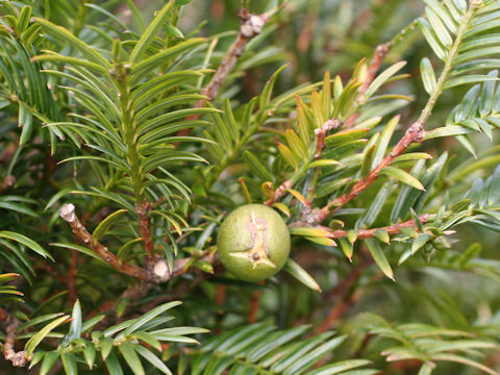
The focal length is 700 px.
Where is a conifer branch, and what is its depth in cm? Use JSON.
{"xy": [409, 133], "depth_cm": 19.4}
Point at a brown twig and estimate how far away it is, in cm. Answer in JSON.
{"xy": [131, 270], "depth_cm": 20.2}
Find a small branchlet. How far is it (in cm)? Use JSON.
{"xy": [98, 245], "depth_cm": 19.2}
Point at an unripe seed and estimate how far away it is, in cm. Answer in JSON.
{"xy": [253, 243], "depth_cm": 18.7}
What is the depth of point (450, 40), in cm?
20.5
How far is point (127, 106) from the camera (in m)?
0.171
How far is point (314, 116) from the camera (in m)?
0.197
